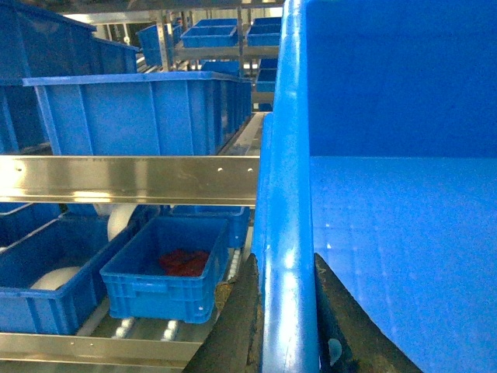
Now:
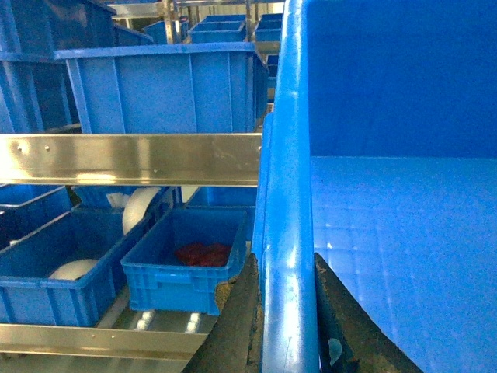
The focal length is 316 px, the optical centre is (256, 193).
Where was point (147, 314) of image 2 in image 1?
[127, 321]
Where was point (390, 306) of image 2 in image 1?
moved
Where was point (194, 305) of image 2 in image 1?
[172, 313]
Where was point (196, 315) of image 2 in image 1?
[174, 322]
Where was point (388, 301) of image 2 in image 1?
moved
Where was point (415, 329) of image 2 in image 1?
moved
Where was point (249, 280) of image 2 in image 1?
on the gripper
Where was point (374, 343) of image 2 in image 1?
on the gripper
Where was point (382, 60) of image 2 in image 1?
moved
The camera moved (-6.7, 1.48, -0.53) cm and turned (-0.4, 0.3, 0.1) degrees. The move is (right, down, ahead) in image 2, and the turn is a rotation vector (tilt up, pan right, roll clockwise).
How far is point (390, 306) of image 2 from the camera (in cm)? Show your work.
Match in image 1: it moved, so can't triangulate
Depth by eye ≈ 23.4 cm
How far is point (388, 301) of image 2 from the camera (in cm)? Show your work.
Match in image 1: it moved, so can't triangulate
Depth by eye ≈ 23.7 cm
